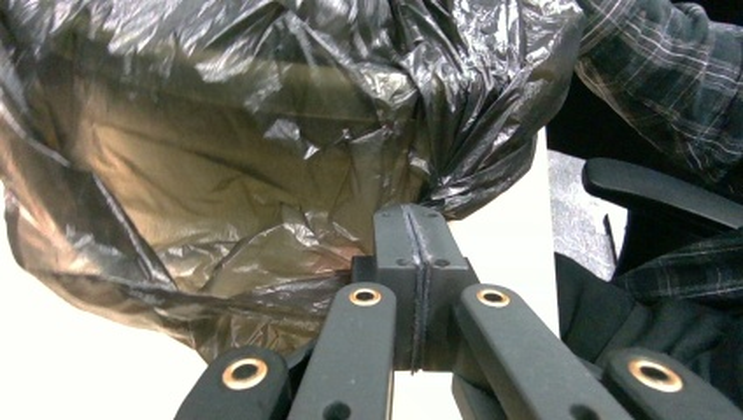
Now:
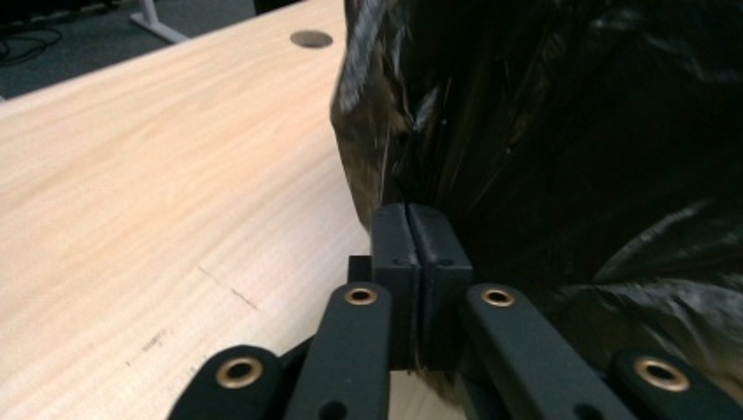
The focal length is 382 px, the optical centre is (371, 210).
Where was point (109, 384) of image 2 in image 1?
out of view
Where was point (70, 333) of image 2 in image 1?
out of view
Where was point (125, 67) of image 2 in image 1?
out of view
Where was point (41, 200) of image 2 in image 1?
out of view
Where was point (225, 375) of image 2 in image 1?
on the gripper
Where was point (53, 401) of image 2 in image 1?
out of view
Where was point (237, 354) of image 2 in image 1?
on the gripper
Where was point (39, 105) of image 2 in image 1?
out of view
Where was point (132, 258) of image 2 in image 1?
out of view
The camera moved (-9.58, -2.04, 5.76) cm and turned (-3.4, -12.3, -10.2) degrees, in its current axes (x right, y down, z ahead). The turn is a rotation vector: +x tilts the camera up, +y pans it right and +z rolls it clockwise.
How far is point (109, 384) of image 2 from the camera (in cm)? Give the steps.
Match in image 1: out of view, so can't triangulate
Depth by eye: about 17.5 cm
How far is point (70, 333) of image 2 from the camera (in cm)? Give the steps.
Match in image 1: out of view, so can't triangulate
Depth by eye: about 18.8 cm
